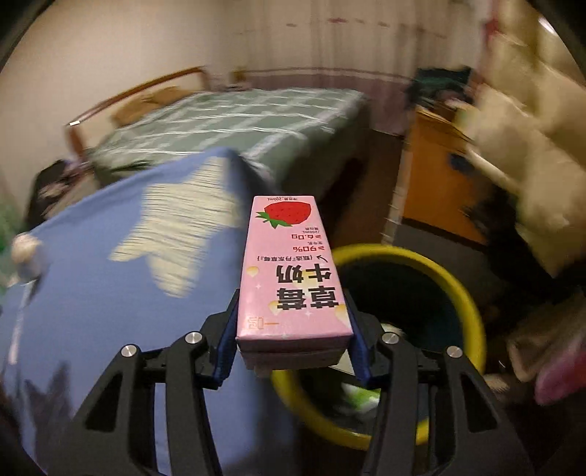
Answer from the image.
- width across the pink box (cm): 4.6
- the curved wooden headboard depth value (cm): 227.2
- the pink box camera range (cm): 8.7
